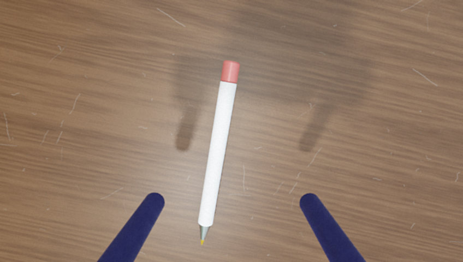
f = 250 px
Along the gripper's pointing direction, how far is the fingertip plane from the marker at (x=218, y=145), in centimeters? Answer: around 3.7 centimeters
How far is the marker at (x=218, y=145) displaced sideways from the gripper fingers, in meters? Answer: 0.010 meters left
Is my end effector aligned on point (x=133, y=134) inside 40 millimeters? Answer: nope
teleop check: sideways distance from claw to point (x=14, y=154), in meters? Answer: 0.175 meters left
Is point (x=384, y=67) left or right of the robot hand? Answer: right
